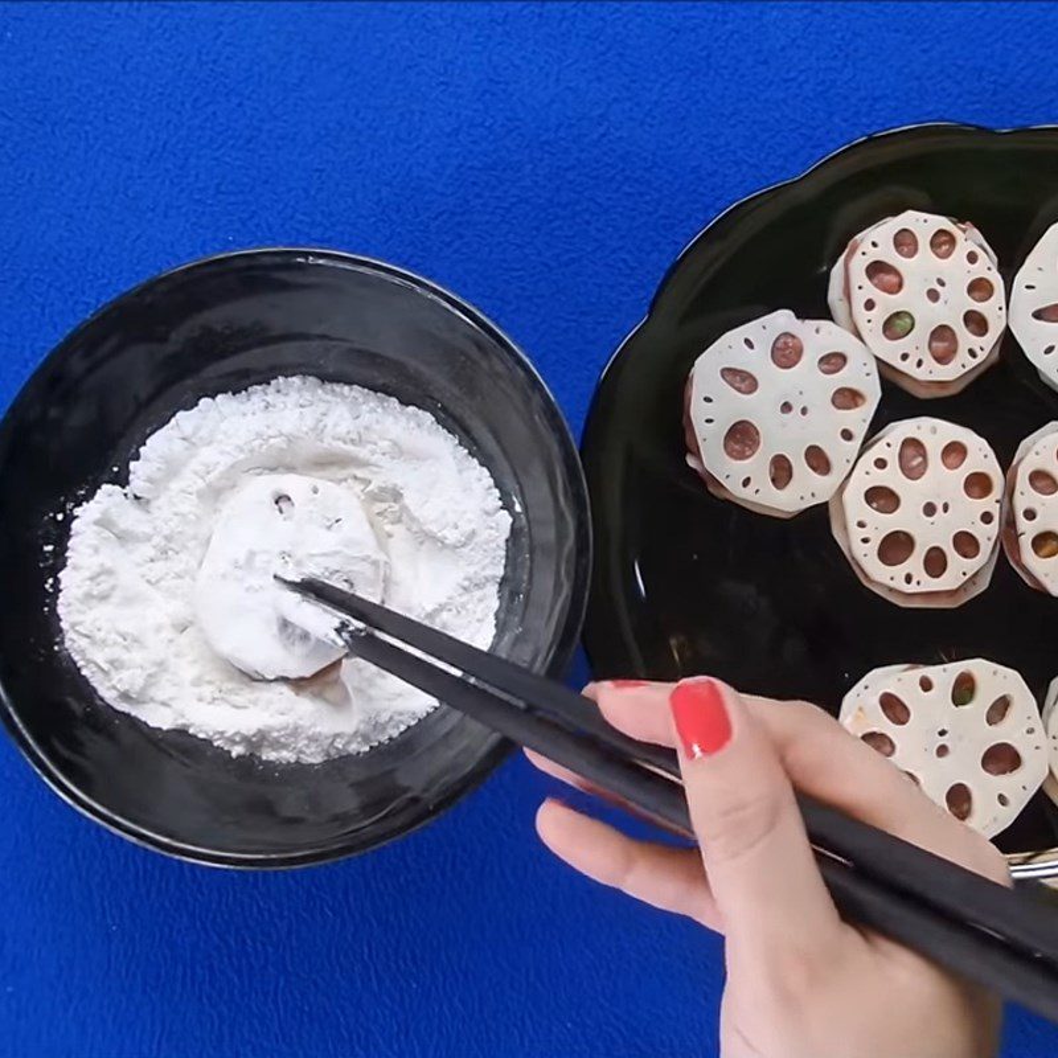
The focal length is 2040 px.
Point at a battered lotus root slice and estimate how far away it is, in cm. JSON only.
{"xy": [779, 413], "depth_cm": 55.3}
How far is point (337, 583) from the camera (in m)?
0.503
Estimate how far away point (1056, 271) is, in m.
0.558
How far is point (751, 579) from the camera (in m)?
0.555
